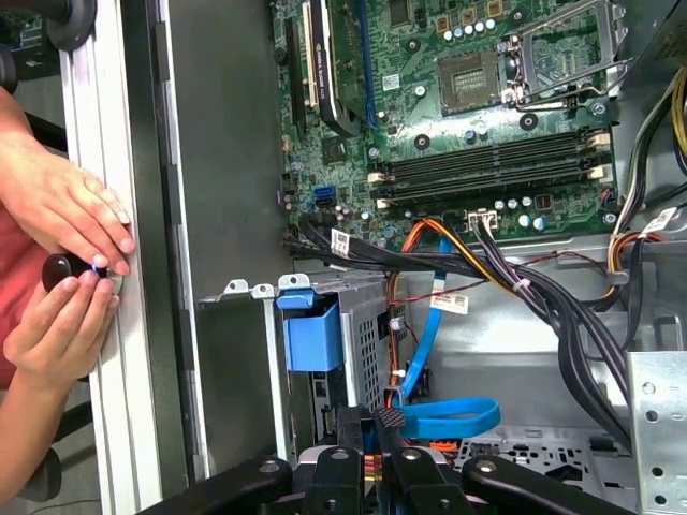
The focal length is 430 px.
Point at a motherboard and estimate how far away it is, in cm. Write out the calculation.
Location: (456, 112)
Edges: (281, 124), (612, 124)
Size in pixels = 612 − 281 = 331 px
Physical size ≈ 25.0 cm
Distance = focal length × physical size / size in pixels = 430 × 25.0 / 331 = 32.5 cm
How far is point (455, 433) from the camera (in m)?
0.173
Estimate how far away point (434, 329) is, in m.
0.274
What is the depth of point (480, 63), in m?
0.307
